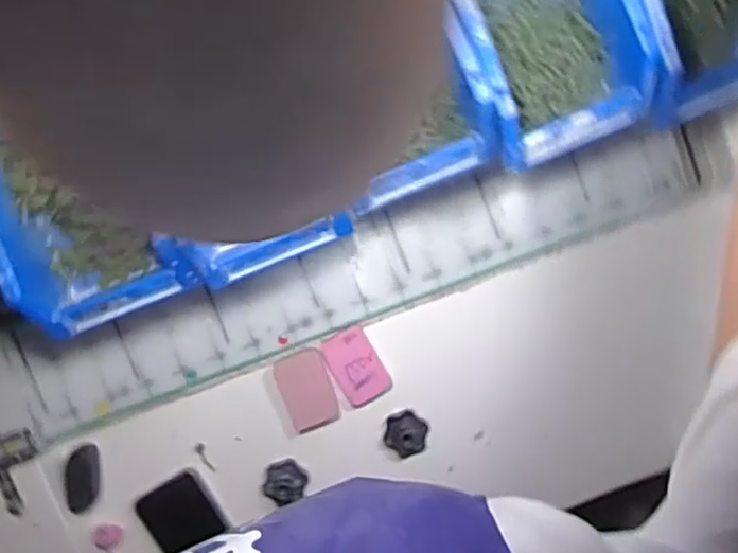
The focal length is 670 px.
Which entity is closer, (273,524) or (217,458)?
(273,524)

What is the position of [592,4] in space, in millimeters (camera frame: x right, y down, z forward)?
(170, -208, 514)

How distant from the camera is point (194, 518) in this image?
2.174ft

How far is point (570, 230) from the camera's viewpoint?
65.1 cm

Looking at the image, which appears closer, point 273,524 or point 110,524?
point 273,524

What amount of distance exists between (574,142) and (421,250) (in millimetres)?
187

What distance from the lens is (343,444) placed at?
0.673 meters

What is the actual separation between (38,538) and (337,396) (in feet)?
1.018

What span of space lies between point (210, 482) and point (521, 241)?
387 millimetres

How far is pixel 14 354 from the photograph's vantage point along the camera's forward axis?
0.646 m

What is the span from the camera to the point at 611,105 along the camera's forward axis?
0.509 meters

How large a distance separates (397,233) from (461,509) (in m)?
0.345

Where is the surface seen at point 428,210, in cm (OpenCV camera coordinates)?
(5.8, -6.4, 64.9)

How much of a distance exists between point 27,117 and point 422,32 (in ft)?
1.406

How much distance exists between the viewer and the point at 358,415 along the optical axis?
675 millimetres

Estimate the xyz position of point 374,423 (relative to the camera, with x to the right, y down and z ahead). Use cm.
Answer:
(0.6, 14.8, 67.6)

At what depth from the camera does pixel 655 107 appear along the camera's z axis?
1.693ft

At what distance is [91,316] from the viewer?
517mm

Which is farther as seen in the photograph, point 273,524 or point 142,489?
point 142,489

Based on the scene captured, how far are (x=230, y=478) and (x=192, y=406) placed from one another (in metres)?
0.081

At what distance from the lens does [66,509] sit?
25.27 inches
